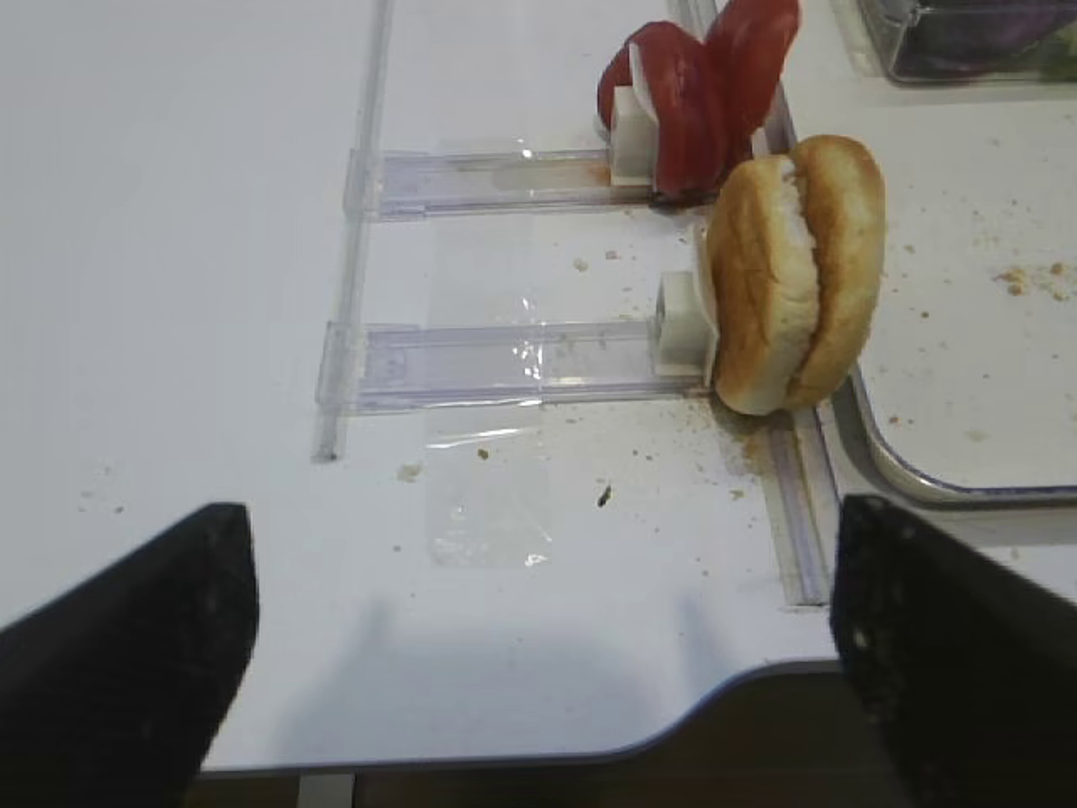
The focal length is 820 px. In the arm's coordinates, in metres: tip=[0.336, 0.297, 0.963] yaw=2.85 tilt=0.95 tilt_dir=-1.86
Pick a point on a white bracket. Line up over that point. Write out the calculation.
White bracket: pixel (682, 325)
Spot straight below the gripper: (544, 739)
Gap right in the picture ≈ 0.051 m
Gap up in the picture ≈ 0.128 m
Picture right, in the arm's axes = (cos(yaw), sin(yaw)) = (cos(2.85), sin(2.85)) = (-0.958, 0.287)
Picture up, in the arm's axes = (-sin(yaw), cos(yaw)) = (-0.287, -0.958)
Move = gap right · picture right + gap up · picture up = 0.051 · (-0.958, 0.287) + 0.128 · (-0.287, -0.958) = (-0.086, -0.108) m
Goal = tip + move = (0.336, 0.297) + (-0.086, -0.108) = (0.250, 0.189) m
Distance to move = √((-0.086)² + (-0.108)²) = 0.138 m
Lined up before moving (within 0.02 m)? 0.138 ≥ 0.02, so no
